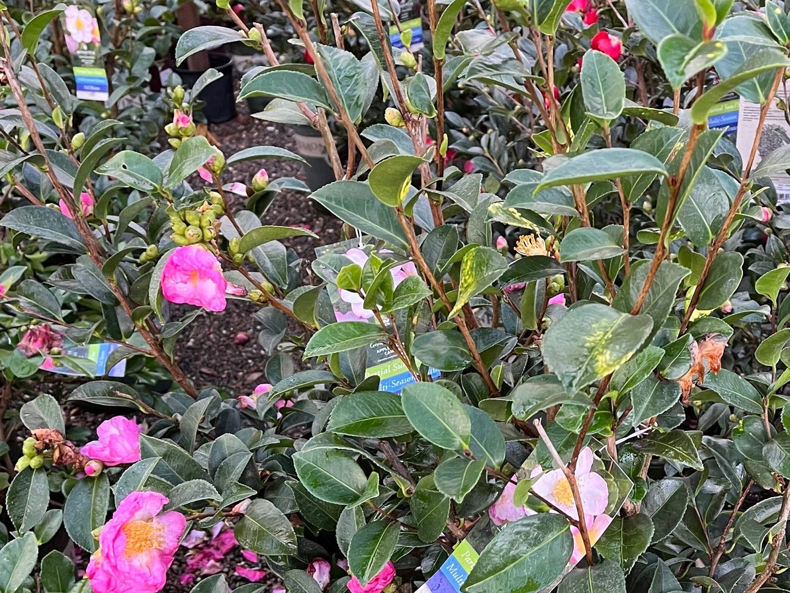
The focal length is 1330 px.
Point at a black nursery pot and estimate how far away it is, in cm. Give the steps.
Position in the image: (214, 89)
Edges: (210, 52), (223, 121)
Size in pixels = √((223 - 210)² + (121 - 52)²) = 70 px
Physical size ≈ 12.5 cm
Depth = focal length · physical size / size in pixels = 1330 · 12.5 / 70 = 237.5 cm
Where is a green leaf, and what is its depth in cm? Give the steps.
Position in the image: (601, 167)
Edges: (544, 175), (657, 159)
Size in pixels = √((657 - 544)² + (175 - 159)²) = 114 px
Physical size ≈ 6.1 cm
Depth = focal length · physical size / size in pixels = 1330 · 6.1 / 114 = 71.2 cm
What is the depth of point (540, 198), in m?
0.82
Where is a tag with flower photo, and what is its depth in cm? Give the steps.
Position in the image: (85, 52)
Edges: (75, 0), (94, 101)
Size in pixels = √((94 - 75)² + (101 - 0)²) = 103 px
Physical size ≈ 12.1 cm
Depth = focal length · physical size / size in pixels = 1330 · 12.1 / 103 = 156.2 cm
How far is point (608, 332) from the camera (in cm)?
75.2
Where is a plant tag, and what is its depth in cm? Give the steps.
Position in the image: (769, 139)
Edges: (759, 104), (788, 203)
Size in pixels = √((788 - 759)² + (203 - 104)²) = 103 px
Physical size ≈ 9.8 cm
Depth = focal length · physical size / size in pixels = 1330 · 9.8 / 103 = 126.5 cm
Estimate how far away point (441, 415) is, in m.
0.81
